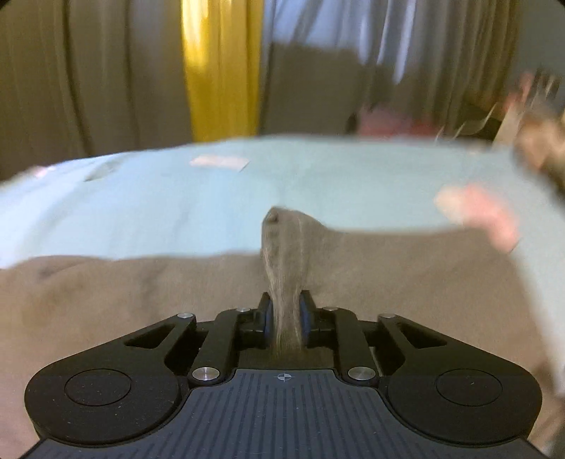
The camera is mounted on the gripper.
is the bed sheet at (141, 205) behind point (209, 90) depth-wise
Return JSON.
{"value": false}
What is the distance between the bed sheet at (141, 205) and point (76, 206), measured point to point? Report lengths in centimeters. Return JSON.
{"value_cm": 11.6}
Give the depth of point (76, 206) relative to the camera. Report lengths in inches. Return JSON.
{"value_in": 10.9}
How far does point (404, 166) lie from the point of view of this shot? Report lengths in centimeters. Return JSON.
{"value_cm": 42.6}
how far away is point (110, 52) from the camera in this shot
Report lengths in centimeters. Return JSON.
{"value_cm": 72.9}
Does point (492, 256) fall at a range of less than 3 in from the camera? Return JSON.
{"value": false}
